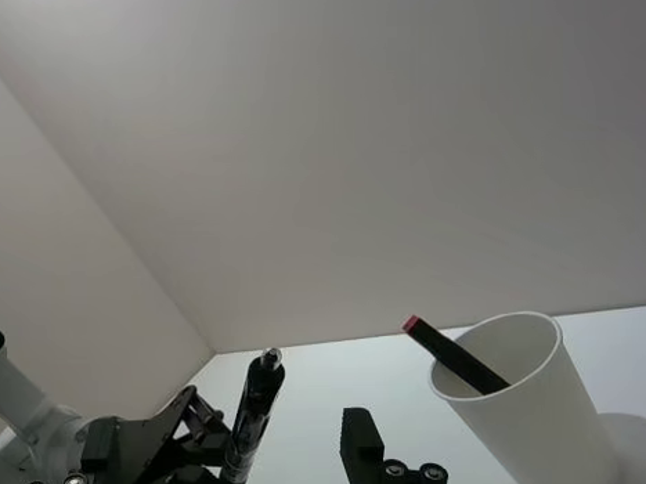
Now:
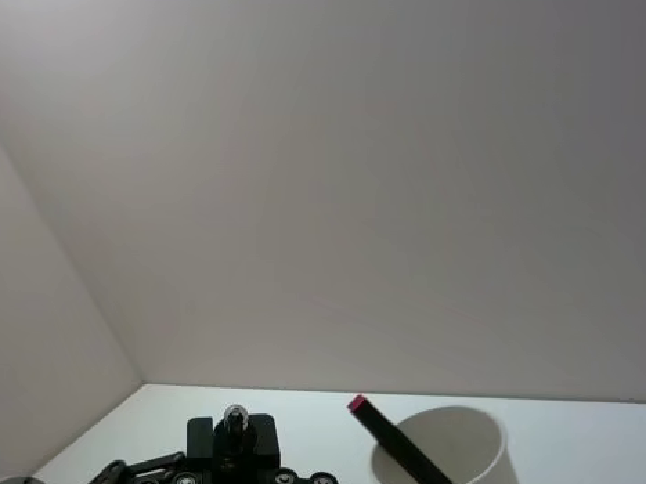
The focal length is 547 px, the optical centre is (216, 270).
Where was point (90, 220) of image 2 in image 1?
[143, 201]
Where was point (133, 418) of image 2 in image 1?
[207, 385]
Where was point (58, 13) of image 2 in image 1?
[86, 5]
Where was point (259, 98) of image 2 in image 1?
[285, 53]
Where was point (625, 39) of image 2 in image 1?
out of view
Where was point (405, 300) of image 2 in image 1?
[456, 230]
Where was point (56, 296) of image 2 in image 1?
[120, 279]
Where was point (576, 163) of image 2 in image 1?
[611, 58]
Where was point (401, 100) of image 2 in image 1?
[424, 27]
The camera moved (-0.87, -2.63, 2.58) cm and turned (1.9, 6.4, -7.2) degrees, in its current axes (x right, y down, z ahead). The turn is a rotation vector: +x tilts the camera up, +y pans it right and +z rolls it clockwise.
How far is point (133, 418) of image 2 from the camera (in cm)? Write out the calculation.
Same point in image 1: (207, 385)
Lens distortion: small
Corrected for the turn = (207, 385) rotated by (-1.9, -6.4, 7.2) degrees = (130, 399)
Shift in y = 399 - 418 = -19 px
Pixels from centre = 399 - 270 = 129 px
Depth = (focal length * move down - pixels from centre * move ahead) / shift = (547 * (-2.63) - 129 * 2.58) / (-19) = (-1438.61 - 332.82) / (-19) = -1771.43 / (-19) = 93.2 cm
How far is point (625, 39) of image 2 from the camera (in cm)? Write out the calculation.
Same point in image 1: out of view, so can't triangulate
Estimated depth ≈ 33.7 cm
